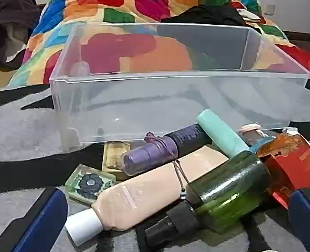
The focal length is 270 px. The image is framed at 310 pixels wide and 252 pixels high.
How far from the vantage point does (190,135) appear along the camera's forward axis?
0.234m

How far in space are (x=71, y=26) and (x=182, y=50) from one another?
0.447m

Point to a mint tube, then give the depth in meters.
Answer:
(221, 133), 0.232 meters

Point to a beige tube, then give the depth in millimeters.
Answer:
(144, 193), 193 millimeters

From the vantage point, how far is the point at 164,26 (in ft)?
1.135

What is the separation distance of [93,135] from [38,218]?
0.169 m

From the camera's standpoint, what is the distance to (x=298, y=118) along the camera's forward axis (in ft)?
1.010

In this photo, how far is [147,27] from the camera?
0.343m

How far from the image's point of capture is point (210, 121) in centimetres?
23.5

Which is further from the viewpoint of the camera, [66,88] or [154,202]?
[66,88]

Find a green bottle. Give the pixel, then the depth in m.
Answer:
(230, 186), 0.169 m

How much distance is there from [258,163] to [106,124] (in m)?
0.139

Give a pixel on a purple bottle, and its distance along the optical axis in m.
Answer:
(160,148), 0.219 m

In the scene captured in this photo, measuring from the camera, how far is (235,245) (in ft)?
0.564

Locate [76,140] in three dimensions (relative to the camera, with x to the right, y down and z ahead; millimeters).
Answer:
(-76, 15, 251)

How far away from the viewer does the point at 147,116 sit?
0.247 meters

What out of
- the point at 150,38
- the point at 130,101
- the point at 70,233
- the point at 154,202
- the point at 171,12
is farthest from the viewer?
the point at 171,12

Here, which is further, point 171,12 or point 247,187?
point 171,12

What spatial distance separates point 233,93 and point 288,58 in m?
0.101

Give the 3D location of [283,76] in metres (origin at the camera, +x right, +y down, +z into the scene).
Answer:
(0.125, -0.048, 0.237)

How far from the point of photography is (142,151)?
0.695 ft

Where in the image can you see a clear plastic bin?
(178, 90)
